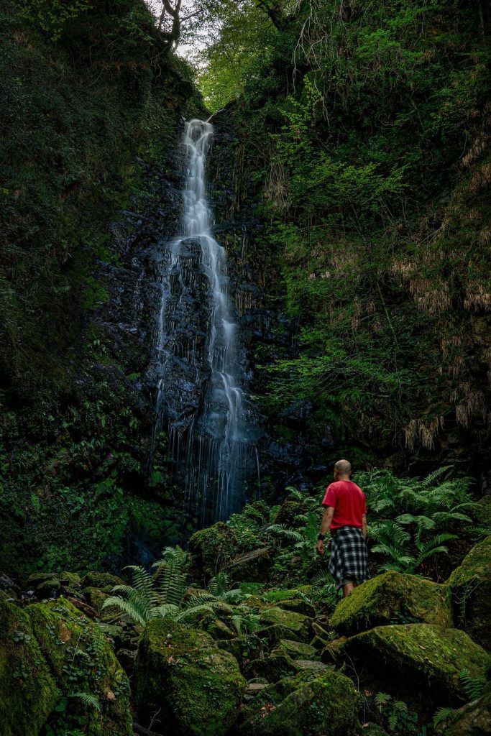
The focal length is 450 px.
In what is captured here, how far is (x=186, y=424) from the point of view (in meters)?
11.0

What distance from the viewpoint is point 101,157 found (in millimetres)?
13961

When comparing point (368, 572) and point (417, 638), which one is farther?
point (368, 572)

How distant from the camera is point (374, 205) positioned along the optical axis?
12742 millimetres

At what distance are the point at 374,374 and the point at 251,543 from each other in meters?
4.55

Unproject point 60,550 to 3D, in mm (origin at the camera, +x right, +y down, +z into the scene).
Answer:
(-3294, 3237, 7934)

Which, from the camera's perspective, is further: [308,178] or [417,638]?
[308,178]

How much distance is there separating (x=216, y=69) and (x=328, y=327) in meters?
16.7

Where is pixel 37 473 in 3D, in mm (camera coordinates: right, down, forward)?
(-3814, 1927, 8172)

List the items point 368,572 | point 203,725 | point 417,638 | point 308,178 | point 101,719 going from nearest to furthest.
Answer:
point 101,719 < point 203,725 < point 417,638 < point 368,572 < point 308,178

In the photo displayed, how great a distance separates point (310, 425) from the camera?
465 inches

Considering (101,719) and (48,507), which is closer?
(101,719)

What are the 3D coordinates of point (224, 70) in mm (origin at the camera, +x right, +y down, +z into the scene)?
(-1026, -14666, 21984)

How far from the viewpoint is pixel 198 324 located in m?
12.9

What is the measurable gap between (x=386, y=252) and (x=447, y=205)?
6.10 ft

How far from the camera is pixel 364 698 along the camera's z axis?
10.1 feet

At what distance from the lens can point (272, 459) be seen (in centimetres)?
1148

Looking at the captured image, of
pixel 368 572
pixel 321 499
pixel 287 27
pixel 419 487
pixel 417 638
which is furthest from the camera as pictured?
pixel 287 27

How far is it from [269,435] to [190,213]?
8630 millimetres

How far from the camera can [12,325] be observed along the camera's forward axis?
878 centimetres

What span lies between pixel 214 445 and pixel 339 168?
8539mm

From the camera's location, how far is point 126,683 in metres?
2.60

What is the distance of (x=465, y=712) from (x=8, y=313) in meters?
9.31
